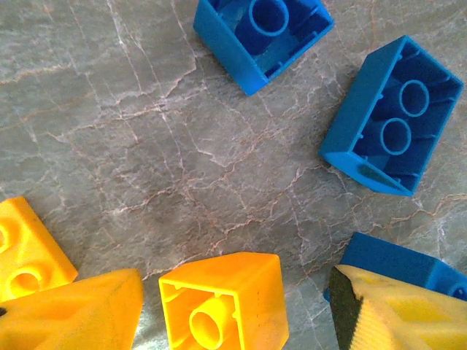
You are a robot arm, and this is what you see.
Measured horizontally, which is nearer the left border of the photo: the yellow brick at pixel [222, 302] or the long blue brick at pixel [394, 117]?
=> the yellow brick
Numbering the items starting from the image's right edge, which gets number 1, the square blue brick at pixel [263, 33] or the long blue brick at pixel [394, 117]?
=> the long blue brick
If a horizontal line swept up the image from its bottom edge, which would it touch first, the yellow brick at pixel [222, 302] or the long blue brick at pixel [394, 117]?
=> the yellow brick
